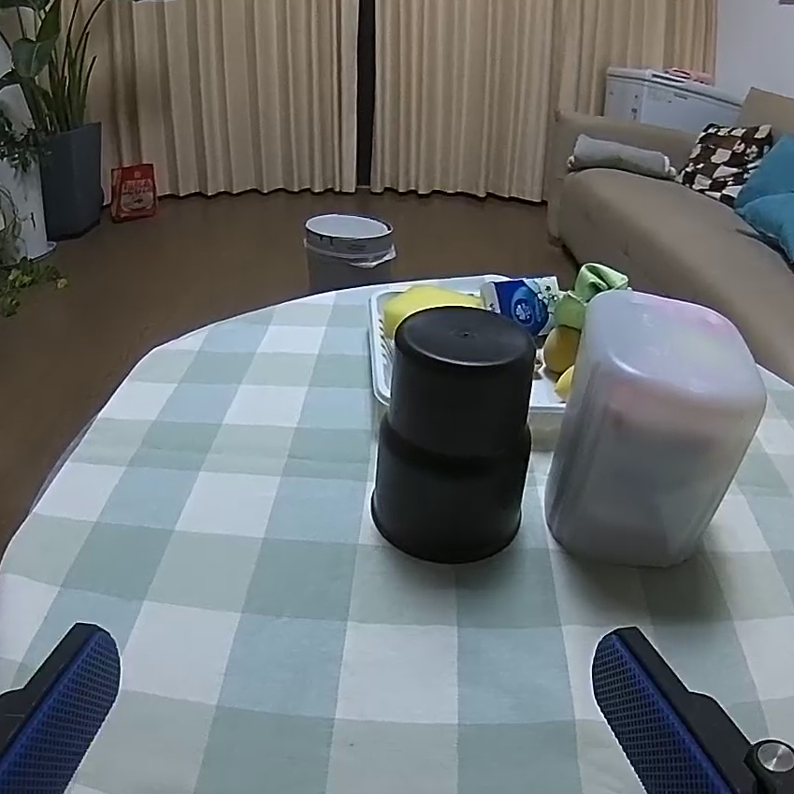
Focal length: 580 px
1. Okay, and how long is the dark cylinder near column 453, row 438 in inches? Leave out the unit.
5.2
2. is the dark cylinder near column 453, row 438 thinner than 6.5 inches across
Yes
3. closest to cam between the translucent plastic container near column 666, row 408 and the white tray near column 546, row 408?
translucent plastic container
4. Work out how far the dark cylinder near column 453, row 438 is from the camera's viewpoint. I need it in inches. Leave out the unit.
10.4
